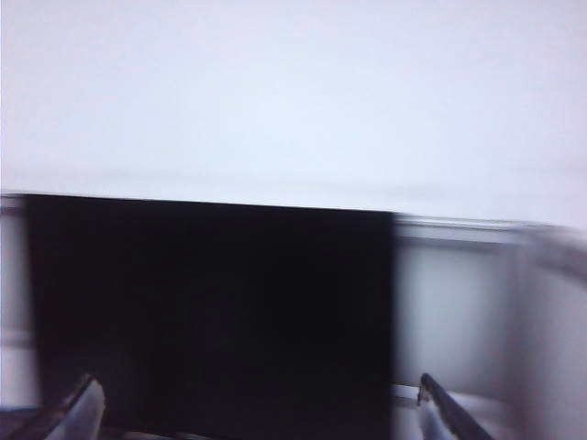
What is the distance between the camera and the point at (258, 169)?
72.1 centimetres
Compare the depth of the point at (236, 326) and the point at (457, 224). Which is farther?
The point at (457, 224)
depth from camera for the point at (548, 340)
57.4 centimetres
What's the length of the vector from the point at (236, 326) to the point at (553, 181)?
50.5 centimetres
